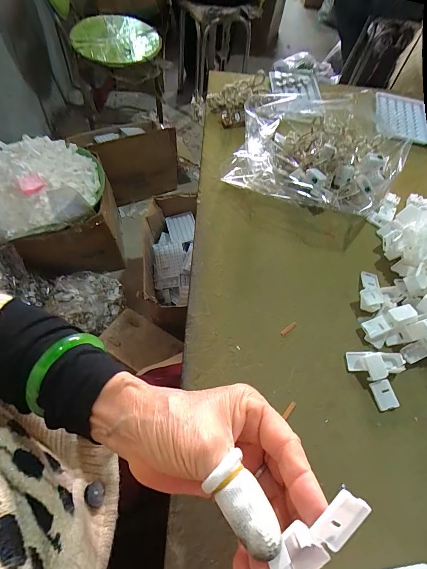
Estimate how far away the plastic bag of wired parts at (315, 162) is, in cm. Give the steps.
Opposite edges: (245, 117), (406, 160)
True size ≈ 23.6 cm
Size in pixels = √((406 - 245)² + (160 - 117)²) = 167 px
Focal length ≈ 300 px
Distance = focal length · true size / size in pixels = 300 · 23.6 / 167 = 42.4 cm
